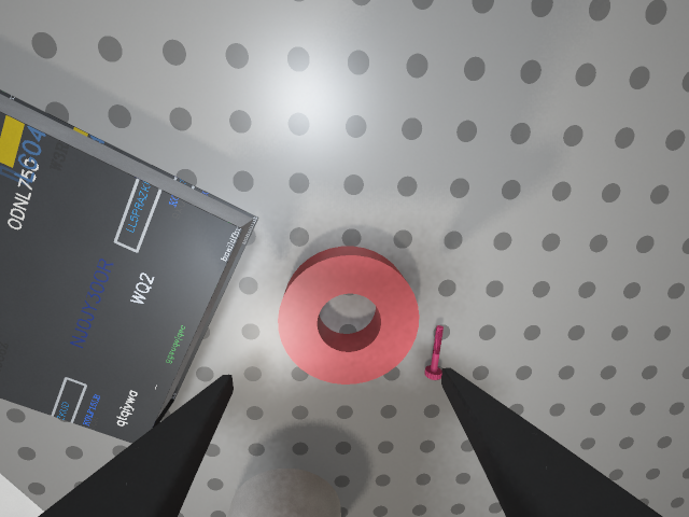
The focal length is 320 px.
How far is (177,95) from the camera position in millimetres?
145

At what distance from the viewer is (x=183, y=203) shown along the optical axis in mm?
126

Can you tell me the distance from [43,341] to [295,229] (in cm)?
12.0

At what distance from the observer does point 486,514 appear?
0.225 metres

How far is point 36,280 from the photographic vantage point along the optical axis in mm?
131

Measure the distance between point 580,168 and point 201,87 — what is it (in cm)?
19.0

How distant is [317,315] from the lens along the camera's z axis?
15.7cm

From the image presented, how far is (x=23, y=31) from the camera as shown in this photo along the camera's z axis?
136mm

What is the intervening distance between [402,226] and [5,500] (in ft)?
0.971

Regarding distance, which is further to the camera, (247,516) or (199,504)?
(199,504)

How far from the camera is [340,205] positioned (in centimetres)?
16.2

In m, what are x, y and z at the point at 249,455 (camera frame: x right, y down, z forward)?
(-0.060, 0.123, 0.201)

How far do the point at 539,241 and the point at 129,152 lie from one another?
21.2 centimetres

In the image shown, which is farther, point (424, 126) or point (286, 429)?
point (286, 429)

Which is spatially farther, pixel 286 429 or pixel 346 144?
pixel 286 429

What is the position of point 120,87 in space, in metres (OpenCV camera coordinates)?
(-0.101, -0.077, 0.143)

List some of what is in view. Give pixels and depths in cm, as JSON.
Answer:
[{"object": "bolt", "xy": [434, 367], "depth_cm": 18.3}, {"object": "book", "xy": [102, 275], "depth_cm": 13.2}]

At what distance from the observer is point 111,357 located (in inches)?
5.59
